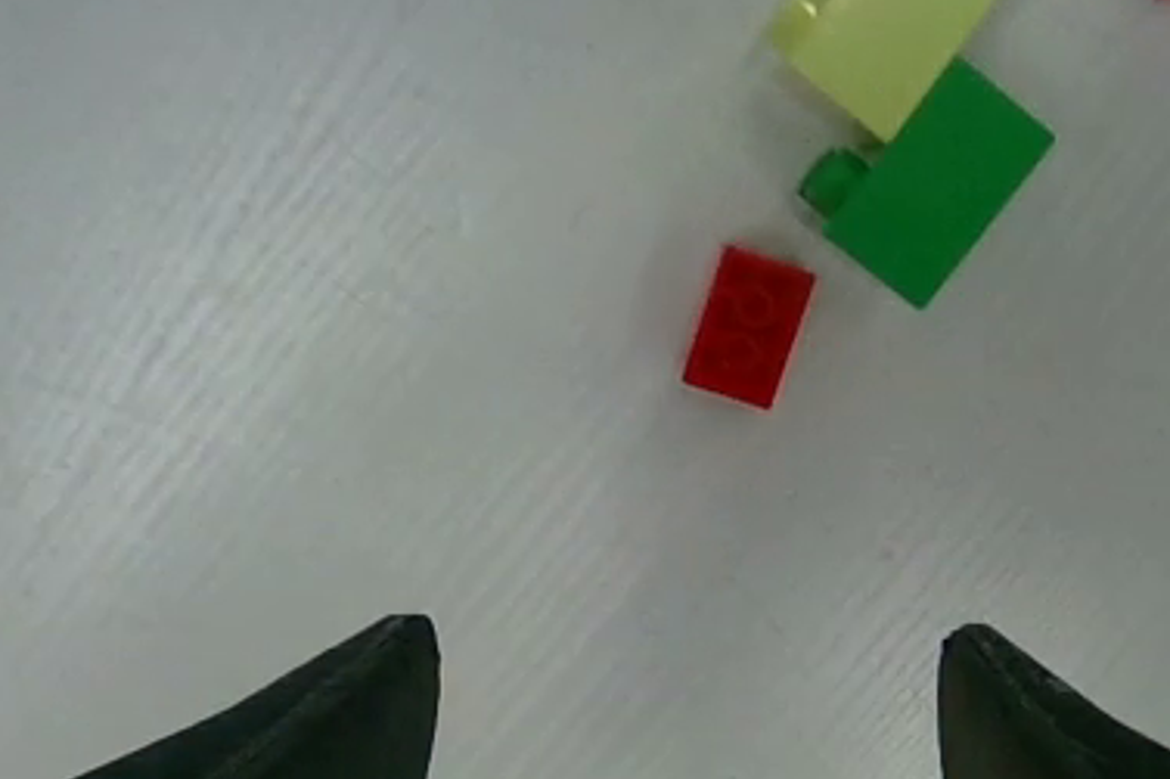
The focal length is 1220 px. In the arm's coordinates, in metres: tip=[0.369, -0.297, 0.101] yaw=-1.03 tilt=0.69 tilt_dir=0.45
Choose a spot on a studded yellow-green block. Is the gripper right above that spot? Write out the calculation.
Studded yellow-green block: pixel (870, 32)
Going straight down, the gripper lands at: (664, 526)
Offset right in the image ≈ 0.028 m
Offset up in the image ≈ 0.078 m
Image right, in the arm's axes = (cos(yaw), sin(yaw)) = (cos(-1.03), sin(-1.03)) = (0.515, -0.857)
Image up, in the arm's axes = (-sin(yaw), cos(yaw)) = (0.857, 0.515)
Move = offset right × image right + offset up × image up = 0.028 × (0.515, -0.857) + 0.078 × (0.857, 0.515) = (0.081, 0.016) m
Target = tip + move = (0.369, -0.297) + (0.081, 0.016) = (0.450, -0.281) m
Distance to move = √(0.081² + 0.016²) = 0.083 m
Lined up (within 0.02 m)? 0.083 ≥ 0.02, so no
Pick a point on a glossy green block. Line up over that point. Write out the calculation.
Glossy green block: pixel (904, 209)
Going straight down, the gripper lands at: (664, 526)
Offset right in the image ≈ 0.035 m
Offset up in the image ≈ 0.054 m
Image right, in the arm's axes = (cos(yaw), sin(yaw)) = (cos(-1.03), sin(-1.03)) = (0.515, -0.857)
Image up, in the arm's axes = (-sin(yaw), cos(yaw)) = (0.857, 0.515)
Move = offset right × image right + offset up × image up = 0.035 × (0.515, -0.857) + 0.054 × (0.857, 0.515) = (0.064, -0.002) m
Target = tip + move = (0.369, -0.297) + (0.064, -0.002) = (0.433, -0.299) m
Distance to move = √(0.064² + (-0.002)²) = 0.064 m
Lined up before moving (within 0.02 m)? 0.064 ≥ 0.02, so no
